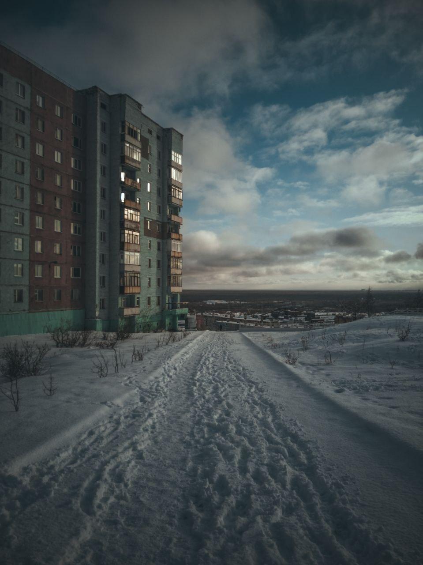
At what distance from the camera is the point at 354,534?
109 inches

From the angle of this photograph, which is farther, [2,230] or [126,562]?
[2,230]

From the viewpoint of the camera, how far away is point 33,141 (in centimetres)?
2445

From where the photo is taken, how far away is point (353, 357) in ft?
35.9

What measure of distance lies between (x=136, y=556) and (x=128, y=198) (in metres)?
35.0

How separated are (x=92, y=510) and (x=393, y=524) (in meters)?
3.35

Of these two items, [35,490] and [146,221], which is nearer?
[35,490]

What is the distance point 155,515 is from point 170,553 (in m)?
0.51

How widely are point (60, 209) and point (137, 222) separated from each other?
28.1 feet

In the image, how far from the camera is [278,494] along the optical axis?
3.36 m

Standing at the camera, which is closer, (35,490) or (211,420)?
(35,490)

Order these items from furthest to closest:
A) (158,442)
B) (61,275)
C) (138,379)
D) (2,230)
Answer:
(61,275) > (2,230) > (138,379) > (158,442)

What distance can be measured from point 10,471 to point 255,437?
12.3 ft

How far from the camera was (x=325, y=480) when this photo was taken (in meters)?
3.57

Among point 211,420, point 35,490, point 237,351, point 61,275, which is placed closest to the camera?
point 35,490

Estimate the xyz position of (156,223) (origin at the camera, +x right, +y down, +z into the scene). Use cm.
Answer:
(-769, -827, 3691)

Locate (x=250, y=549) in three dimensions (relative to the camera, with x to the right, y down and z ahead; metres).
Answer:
(0.39, 2.65, 2.63)

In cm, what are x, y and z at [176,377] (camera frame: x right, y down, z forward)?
(-115, 309, 863)

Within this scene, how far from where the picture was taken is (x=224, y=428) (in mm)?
5117

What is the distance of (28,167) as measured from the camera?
24.0m

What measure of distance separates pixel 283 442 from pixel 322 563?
2.12m

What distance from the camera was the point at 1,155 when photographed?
22.1 metres

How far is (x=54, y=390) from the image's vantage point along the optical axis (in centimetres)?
665
